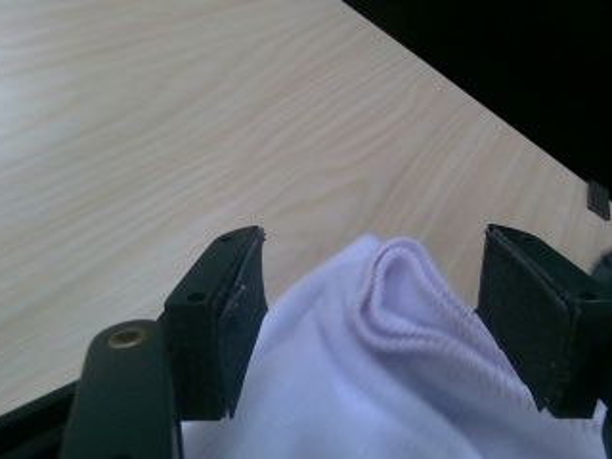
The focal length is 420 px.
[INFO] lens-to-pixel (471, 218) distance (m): 0.27
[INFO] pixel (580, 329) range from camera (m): 0.06
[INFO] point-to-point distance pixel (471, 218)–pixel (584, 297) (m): 0.22
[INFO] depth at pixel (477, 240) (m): 0.26
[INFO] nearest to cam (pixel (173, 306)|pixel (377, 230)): pixel (173, 306)
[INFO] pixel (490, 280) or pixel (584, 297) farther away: pixel (490, 280)
